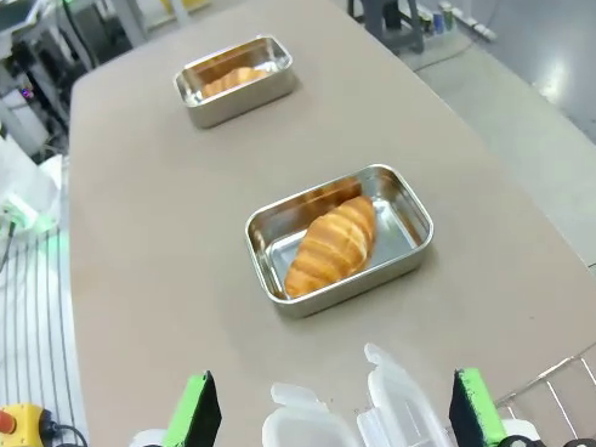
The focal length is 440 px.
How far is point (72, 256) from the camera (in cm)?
58.3
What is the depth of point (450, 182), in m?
0.525
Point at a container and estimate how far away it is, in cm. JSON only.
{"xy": [274, 231], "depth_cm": 51.0}
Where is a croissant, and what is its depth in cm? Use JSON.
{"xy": [336, 243], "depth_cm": 46.1}
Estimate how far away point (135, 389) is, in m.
0.455
